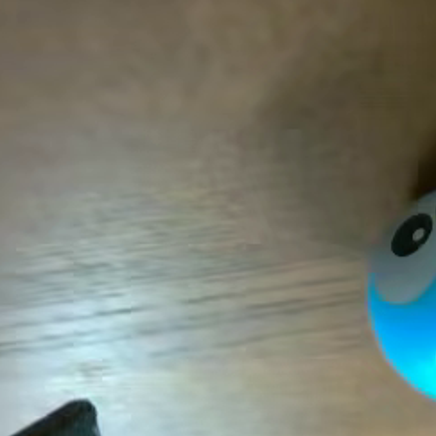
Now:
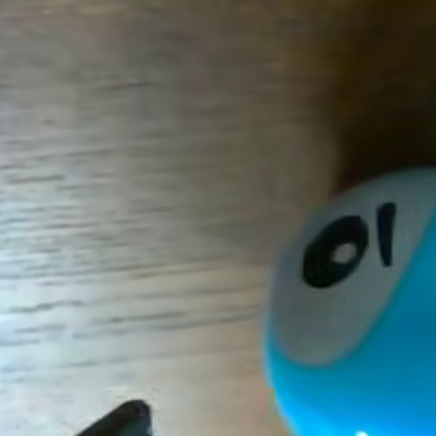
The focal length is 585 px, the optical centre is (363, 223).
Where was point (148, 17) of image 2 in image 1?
[285, 100]
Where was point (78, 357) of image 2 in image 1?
[228, 337]
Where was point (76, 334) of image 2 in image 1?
[227, 319]
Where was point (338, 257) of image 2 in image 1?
[414, 236]
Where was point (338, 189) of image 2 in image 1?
[409, 201]
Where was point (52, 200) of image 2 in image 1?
[219, 220]
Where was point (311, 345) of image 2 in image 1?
[395, 286]
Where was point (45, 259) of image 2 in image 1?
[210, 263]
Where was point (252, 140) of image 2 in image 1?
[348, 172]
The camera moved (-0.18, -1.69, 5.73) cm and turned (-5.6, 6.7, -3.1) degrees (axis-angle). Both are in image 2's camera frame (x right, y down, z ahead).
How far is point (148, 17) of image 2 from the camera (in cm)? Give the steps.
In image 1: (285, 100)
Lens distortion: small
With the camera's turn undone = (285, 100) rotated by (5.6, -6.7, 3.1) degrees = (220, 29)
Disparity in x = 220 − 148 = 72 px
Pixels from centre = 220 − 363 = -143 px
Depth = (focal length × move right − pixels from centre × move ahead) ÷ disparity = (585 × (-0.18) − (-143) × 5.73) ÷ 72 = (-105.3 − (-819.39)) ÷ 72 = 714.09 ÷ 72 = 9.9 cm
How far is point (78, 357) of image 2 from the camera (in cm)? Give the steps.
In image 1: (228, 337)
Lens distortion: small
With the camera's turn undone = (228, 337) rotated by (5.6, -6.7, 3.1) degrees = (151, 272)
Disparity in y = 272 − 357 = -85 px
Pixels from centre = 272 − 223 = 49 px
Depth = (focal length × move down − pixels from centre × move ahead) ÷ disparity = (585 × (-1.69) − 49 × 5.73) ÷ (-85) = (-988.65 − 280.77) ÷ (-85) = -1269.42 ÷ (-85) = 14.9 cm
